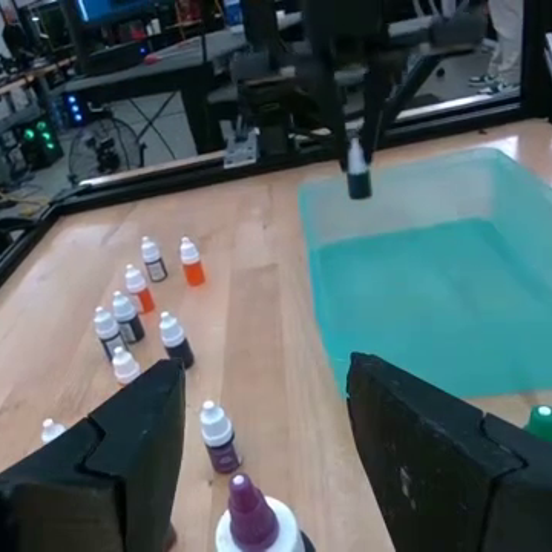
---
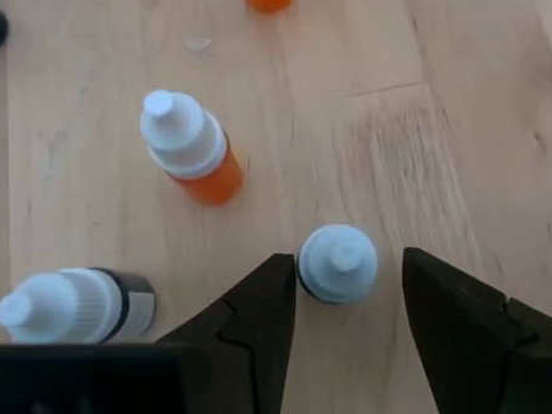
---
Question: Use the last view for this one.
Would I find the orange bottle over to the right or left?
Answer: left

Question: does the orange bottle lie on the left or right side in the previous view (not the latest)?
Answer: left

